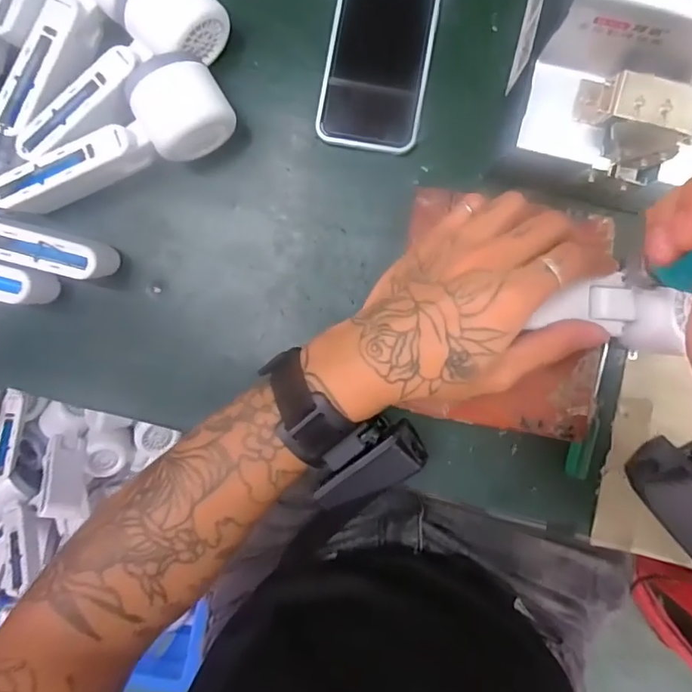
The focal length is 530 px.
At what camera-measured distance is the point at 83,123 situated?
0.341 metres

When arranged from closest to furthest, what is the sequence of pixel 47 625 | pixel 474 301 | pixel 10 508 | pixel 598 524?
pixel 474 301
pixel 47 625
pixel 598 524
pixel 10 508

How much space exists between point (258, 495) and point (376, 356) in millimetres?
104

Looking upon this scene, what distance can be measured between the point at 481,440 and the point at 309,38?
1.029 feet

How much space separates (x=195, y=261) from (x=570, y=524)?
0.324 m

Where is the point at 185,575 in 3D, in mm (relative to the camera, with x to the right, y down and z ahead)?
(-89, 125, 327)

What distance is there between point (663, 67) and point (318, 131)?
0.222 metres

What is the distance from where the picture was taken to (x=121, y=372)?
0.400m

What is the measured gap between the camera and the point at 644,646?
43.00 inches

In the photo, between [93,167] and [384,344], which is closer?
[384,344]

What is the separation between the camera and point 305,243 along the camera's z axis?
381 millimetres

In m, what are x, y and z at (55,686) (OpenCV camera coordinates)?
(-0.141, 0.162, 0.297)

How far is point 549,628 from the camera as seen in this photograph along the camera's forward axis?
1.673 ft

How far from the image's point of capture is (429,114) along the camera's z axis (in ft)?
1.195

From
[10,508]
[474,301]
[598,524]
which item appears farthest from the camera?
[10,508]

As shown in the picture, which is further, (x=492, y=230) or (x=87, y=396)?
(x=87, y=396)

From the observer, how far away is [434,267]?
29.3 cm

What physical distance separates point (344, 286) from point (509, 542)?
324 mm

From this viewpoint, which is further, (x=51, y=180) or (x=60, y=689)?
(x=51, y=180)

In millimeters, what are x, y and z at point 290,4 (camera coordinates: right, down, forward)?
(-42, -254, 358)

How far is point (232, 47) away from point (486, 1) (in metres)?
0.193

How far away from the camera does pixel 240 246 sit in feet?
1.252

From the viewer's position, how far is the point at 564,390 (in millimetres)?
333
